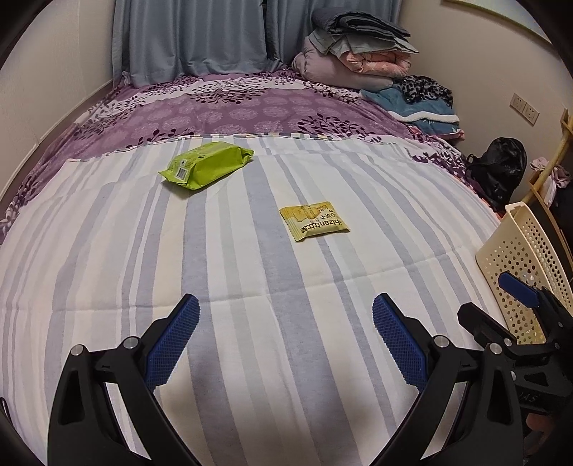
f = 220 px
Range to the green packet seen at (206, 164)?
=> 29.6 cm
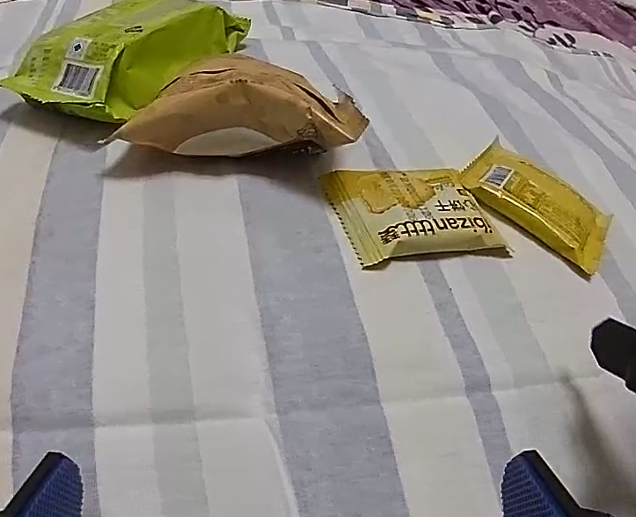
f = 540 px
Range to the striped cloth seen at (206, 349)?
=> 17.3 cm
